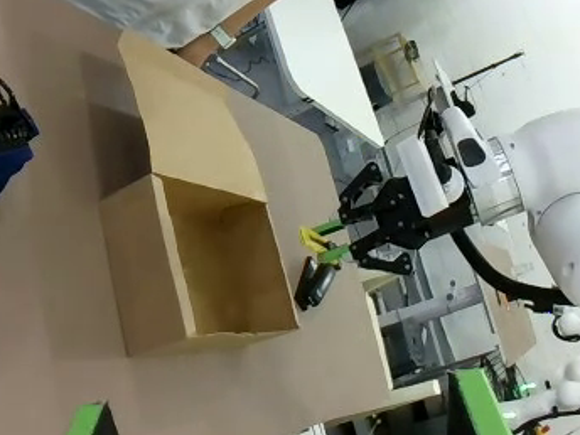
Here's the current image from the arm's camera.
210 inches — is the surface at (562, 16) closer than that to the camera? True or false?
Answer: True
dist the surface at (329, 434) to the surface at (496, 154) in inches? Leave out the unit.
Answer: 90.5
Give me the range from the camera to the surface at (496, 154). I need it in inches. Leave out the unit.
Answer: 23.5
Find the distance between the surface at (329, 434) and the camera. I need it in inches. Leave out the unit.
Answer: 104.2
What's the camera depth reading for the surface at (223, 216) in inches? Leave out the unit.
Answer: 33.6
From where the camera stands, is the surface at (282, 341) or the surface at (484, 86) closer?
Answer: surface at (282, 341)
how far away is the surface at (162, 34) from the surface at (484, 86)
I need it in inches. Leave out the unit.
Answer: 153.5
